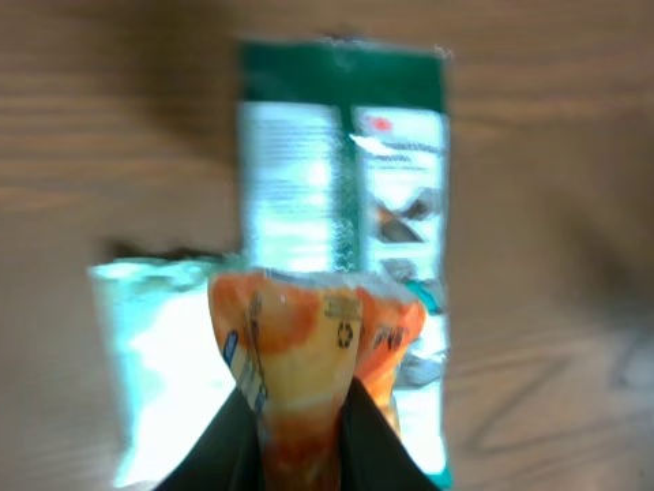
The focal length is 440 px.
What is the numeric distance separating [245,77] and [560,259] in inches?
10.70

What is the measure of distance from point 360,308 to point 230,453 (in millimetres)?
32

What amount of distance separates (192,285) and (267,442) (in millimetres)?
187

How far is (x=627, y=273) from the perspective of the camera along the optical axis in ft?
1.245

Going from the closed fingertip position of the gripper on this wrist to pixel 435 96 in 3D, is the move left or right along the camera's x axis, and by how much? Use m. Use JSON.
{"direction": "right", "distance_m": 0.082}

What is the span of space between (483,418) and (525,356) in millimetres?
57

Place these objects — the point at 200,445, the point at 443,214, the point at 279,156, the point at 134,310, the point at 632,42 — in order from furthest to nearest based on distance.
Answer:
the point at 632,42 > the point at 443,214 > the point at 279,156 > the point at 134,310 > the point at 200,445

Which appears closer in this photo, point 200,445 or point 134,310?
point 200,445

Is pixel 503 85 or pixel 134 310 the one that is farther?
pixel 503 85

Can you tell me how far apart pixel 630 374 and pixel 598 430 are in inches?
2.12

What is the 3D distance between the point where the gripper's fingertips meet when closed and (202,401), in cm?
18.0

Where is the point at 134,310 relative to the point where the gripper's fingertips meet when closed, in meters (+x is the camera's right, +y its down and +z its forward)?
(-0.098, 0.002, 0.143)

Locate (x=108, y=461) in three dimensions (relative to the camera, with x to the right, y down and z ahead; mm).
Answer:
(-135, 133, 260)

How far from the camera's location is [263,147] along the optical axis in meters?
0.267

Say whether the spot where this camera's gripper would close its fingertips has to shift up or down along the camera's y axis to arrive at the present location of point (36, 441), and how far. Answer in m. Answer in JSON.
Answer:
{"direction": "down", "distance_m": 0.082}

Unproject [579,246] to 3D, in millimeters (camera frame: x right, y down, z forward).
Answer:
(197, 1, 362)

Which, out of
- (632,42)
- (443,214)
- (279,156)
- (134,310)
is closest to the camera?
(134,310)

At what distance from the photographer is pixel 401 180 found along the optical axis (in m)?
0.288

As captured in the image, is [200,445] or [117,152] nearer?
[200,445]

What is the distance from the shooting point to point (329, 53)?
28.2cm

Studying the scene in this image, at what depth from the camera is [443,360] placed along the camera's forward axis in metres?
0.329

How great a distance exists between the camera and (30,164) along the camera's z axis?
0.769ft

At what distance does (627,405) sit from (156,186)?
0.415 meters

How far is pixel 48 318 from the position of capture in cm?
24.3

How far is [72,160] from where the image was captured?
241mm

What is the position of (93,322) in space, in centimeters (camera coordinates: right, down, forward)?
(-13.9, 4.6, 25.1)

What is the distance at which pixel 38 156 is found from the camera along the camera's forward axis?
236 millimetres
